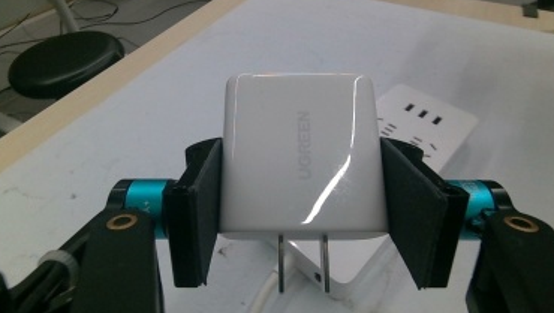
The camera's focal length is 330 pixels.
point (300, 301) camera distance: 225 millimeters
sensor-to-point (2, 98) distance: 1539 millimeters
point (145, 129) range from camera: 353 millimeters
